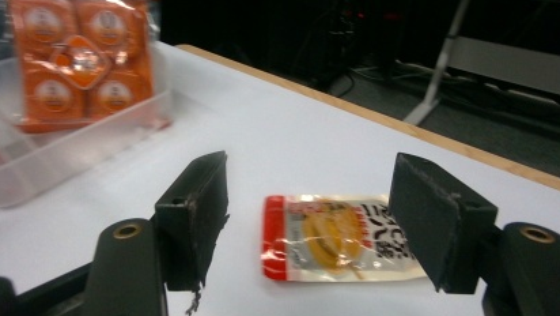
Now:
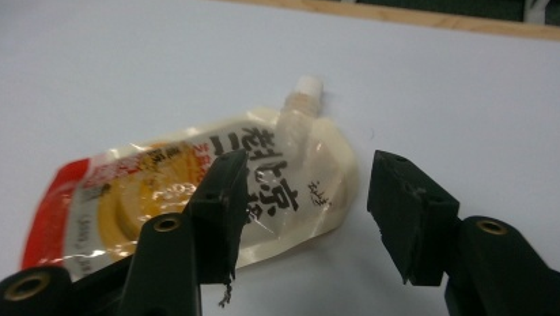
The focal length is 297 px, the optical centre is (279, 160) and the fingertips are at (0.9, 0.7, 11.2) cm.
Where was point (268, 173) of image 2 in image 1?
[398, 234]
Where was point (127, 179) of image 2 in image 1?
[315, 214]
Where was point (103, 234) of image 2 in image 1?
[308, 241]
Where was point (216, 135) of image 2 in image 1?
[364, 204]
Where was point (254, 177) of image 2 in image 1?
[390, 235]
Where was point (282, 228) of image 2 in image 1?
[405, 267]
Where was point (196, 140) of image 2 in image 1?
[352, 203]
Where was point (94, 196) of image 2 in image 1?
[298, 219]
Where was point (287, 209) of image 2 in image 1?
[407, 257]
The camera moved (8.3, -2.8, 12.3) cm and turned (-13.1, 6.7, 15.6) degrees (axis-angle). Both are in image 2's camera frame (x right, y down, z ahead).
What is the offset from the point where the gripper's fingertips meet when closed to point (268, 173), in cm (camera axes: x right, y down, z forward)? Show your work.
Match in image 1: (398, 234)
Lens distortion: small
Corrected for the turn = (398, 234) rotated by (13.1, -6.7, -15.6) degrees = (363, 136)
Shift in x = 363 - 268 = 95 px
Pixels from centre = 363 - 279 = 84 px
Depth = (focal length * move right - pixels from centre * move ahead) / shift = (297 * 8.3 - 84 * 12.3) / 95 = (2465.1 - 1033.2) / 95 = 1431.9 / 95 = 15.1 cm
Right of the camera = (x - centre x) * depth / focal length = (268 - 279) * 15.1 / 297 = -0.6 cm
Down from the camera = (y - centre y) * depth / focal length = (173 - 160) * 15.1 / 297 = 0.7 cm
Offset = (right, down, depth) - fingertips = (-0.6, 0.7, 15.1) - (0.9, 0.7, 11.2) = (-1.5, 0.0, 3.9) cm
Between the fingers? no
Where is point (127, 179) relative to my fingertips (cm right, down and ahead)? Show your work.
Match in image 1: (315, 214)
Lens distortion: small
Corrected for the turn = (315, 214) rotated by (13.1, -6.7, -15.6) degrees = (284, 139)
Shift in x = 284 - 127 = 157 px
Pixels from centre = 284 - 279 = 5 px
Depth = (focal length * move right - pixels from centre * move ahead) / shift = (297 * 8.3 - 5 * 12.3) / 157 = (2465.1 - 61.5) / 157 = 2403.6 / 157 = 15.3 cm
Right of the camera = (x - centre x) * depth / focal length = (127 - 279) * 15.3 / 297 = -7.8 cm
Down from the camera = (y - centre y) * depth / focal length = (179 - 160) * 15.3 / 297 = 1.0 cm
Offset = (right, down, depth) - fingertips = (-7.8, 1.0, 15.3) - (0.9, 0.7, 11.2) = (-8.7, 0.3, 4.1) cm
Between the fingers? no
